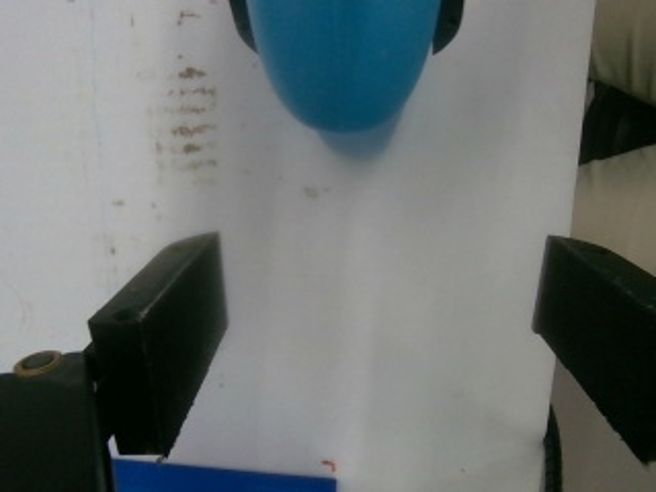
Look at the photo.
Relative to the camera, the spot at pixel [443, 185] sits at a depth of 0.275 m.
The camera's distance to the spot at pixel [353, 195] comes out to 0.279 m.
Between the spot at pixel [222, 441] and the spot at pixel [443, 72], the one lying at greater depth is the spot at pixel [222, 441].
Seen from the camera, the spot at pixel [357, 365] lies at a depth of 0.297 m.
